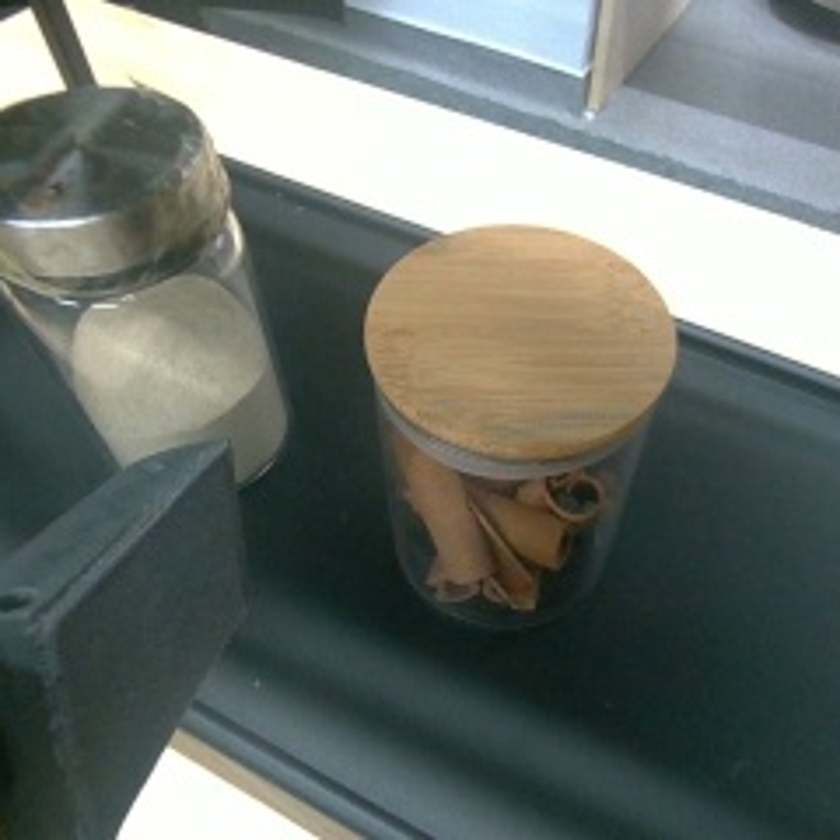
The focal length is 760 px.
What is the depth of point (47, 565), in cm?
6.5
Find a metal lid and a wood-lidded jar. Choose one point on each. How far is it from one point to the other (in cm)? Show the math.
Metal lid: at (82, 176), depth ≈ 16.2 cm
Wood-lidded jar: at (519, 334), depth ≈ 16.4 cm
Offset across the image ≈ 9.9 cm
Depth offset = 16.4 − 16.2 = 0.2 cm
Total distance = √(offset across the image² + depth offset²) = √(9.9² + 0.2²) = 9.9 cm
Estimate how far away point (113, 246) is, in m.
0.160
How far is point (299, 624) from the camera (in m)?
0.213
